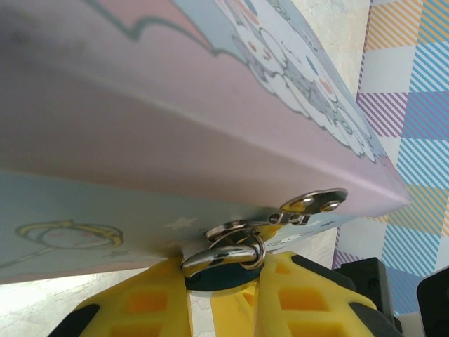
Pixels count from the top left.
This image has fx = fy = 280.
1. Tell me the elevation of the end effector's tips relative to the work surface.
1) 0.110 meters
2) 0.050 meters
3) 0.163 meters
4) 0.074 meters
1
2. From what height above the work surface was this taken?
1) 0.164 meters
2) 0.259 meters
1
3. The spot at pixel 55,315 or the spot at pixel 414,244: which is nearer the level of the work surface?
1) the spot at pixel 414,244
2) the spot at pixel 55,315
2
